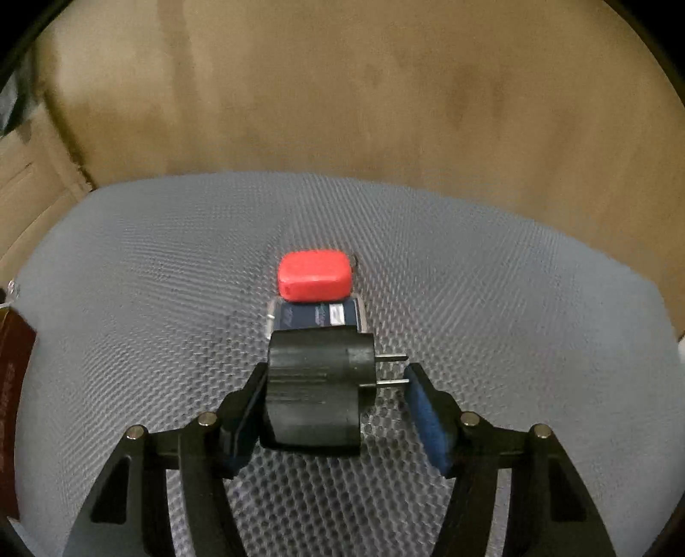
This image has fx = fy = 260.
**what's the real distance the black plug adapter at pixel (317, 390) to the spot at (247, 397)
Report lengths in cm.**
It comes to 2.7 centimetres.

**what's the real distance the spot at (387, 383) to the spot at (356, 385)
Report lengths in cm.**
It comes to 1.6 centimetres.

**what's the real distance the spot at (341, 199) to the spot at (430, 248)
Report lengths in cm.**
It comes to 9.9 centimetres.

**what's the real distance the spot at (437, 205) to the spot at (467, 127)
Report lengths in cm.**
It comes to 9.1 centimetres.

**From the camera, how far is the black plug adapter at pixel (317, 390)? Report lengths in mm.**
It's roughly 96 millimetres from the lens.

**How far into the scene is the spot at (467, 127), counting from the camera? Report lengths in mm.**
198 millimetres, roughly.

